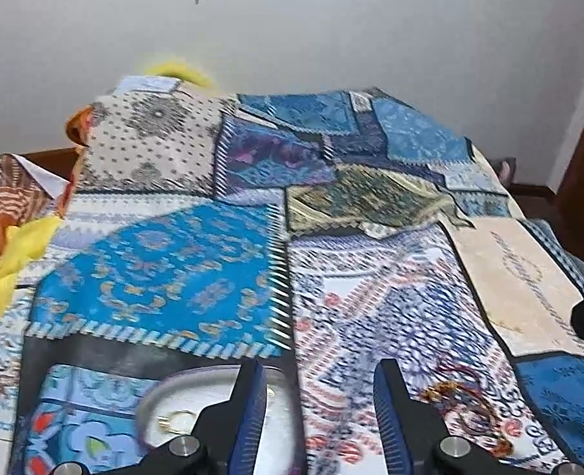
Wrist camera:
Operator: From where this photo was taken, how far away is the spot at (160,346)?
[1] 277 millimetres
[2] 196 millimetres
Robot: [1] 277 millimetres
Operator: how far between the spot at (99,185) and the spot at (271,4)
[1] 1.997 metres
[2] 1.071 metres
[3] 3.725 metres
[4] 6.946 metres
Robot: [2] 1.071 metres
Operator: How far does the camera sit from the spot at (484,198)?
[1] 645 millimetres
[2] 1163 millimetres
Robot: [1] 645 millimetres
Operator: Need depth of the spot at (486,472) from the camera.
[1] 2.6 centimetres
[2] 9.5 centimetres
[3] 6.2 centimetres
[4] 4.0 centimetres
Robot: [3] 6.2 centimetres
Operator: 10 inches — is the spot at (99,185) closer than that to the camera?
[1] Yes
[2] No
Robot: [2] No
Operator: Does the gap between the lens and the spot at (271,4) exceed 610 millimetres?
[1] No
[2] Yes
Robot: [2] Yes
